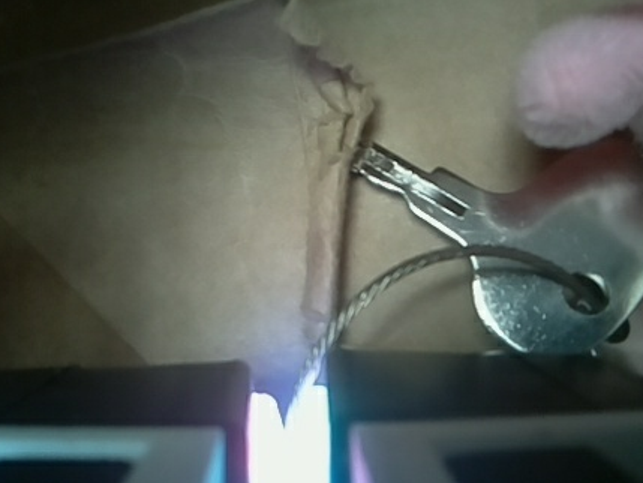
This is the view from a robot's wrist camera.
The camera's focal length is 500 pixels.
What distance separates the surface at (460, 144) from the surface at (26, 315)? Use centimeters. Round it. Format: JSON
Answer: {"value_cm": 8}
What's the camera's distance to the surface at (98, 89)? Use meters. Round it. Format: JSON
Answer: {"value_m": 0.08}
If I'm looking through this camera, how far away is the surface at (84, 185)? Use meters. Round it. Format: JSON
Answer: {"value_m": 0.08}
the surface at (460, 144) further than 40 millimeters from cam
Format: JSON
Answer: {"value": true}
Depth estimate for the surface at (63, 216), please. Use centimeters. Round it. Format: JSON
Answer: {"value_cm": 8}
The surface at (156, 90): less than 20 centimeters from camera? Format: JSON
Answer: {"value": true}
